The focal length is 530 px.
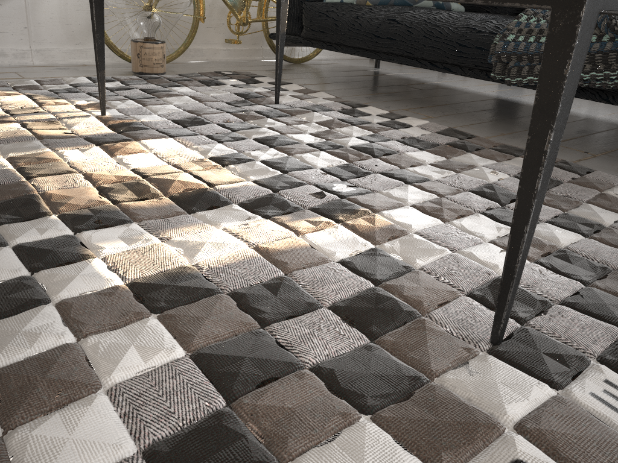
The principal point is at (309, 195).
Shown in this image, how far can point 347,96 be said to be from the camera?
252cm

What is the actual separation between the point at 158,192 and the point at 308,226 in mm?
343

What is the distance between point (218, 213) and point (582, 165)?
1.17 meters

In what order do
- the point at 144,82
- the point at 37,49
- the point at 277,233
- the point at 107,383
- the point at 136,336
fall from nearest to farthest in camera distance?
the point at 107,383, the point at 136,336, the point at 277,233, the point at 144,82, the point at 37,49

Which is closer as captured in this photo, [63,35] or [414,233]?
[414,233]

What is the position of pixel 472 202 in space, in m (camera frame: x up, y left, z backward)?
(-0.02, -0.38, -1.24)

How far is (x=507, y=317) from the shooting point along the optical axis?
70cm

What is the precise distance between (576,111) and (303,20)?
4.68 feet

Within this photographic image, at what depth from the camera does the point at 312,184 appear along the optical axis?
1.27 metres

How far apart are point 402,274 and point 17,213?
0.71 m

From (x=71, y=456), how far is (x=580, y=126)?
229 cm

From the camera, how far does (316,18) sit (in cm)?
266

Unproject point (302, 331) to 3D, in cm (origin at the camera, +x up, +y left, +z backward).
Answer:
(-18, 1, -71)

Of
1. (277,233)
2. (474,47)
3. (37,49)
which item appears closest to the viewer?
(277,233)

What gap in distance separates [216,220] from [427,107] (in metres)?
1.61

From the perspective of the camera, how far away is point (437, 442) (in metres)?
0.54

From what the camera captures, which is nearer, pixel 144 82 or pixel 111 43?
pixel 144 82

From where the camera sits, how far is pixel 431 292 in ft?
2.71

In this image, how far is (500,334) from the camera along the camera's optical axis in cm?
71

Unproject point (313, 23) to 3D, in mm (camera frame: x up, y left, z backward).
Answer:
(857, -23, -2671)

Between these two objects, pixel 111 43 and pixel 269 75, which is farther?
pixel 269 75

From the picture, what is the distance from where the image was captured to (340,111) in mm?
2076

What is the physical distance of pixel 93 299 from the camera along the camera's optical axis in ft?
2.43
